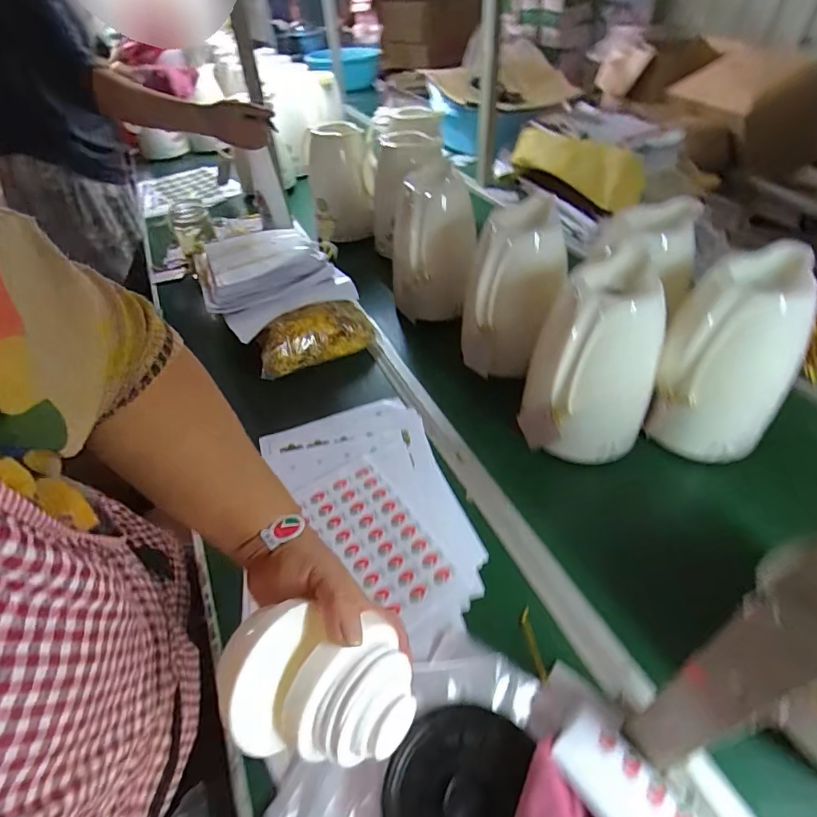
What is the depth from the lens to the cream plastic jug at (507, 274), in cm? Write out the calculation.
Edges: (541, 193), (486, 377)
True size across the line of sight ≈ 29.2 cm
Size in pixels = √((541 − 486)² + (377 − 193)²) = 192 px
Focal length ≈ 480 px
Depth = focal length × true size ÷ size in pixels = 480 × 29.2 ÷ 192 = 73.0 cm
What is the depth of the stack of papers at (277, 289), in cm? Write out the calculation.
Edges: (206, 309), (330, 262)
True size across the line of sight ≈ 24.4 cm
Size in pixels = √((330 − 206)² + (309 − 262)²) = 133 px
Depth = focal length × true size ÷ size in pixels = 480 × 24.4 ÷ 133 = 88.1 cm
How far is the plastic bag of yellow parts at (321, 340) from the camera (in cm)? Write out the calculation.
Edges: (259, 353), (368, 319)
True size across the line of sight ≈ 19.2 cm
Size in pixels = √((368 − 259)² + (353 − 319)²) = 114 px
Depth = focal length × true size ÷ size in pixels = 480 × 19.2 ÷ 114 = 80.8 cm
